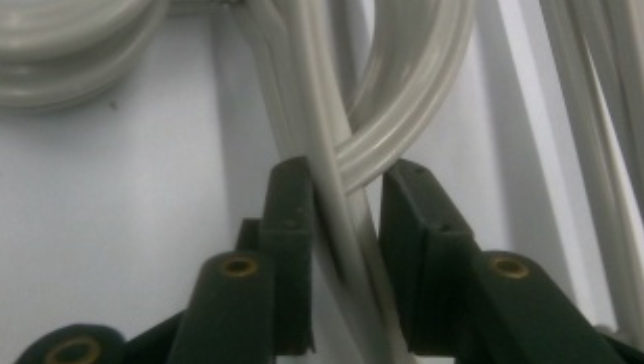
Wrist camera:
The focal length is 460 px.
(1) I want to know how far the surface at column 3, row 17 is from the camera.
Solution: 9.5 cm
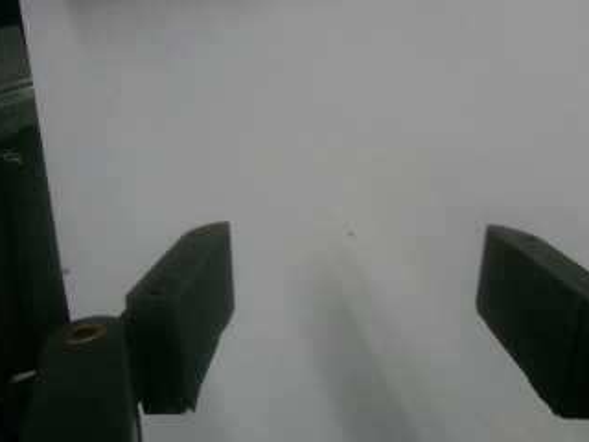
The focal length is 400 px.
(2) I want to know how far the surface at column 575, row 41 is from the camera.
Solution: 25.3 cm
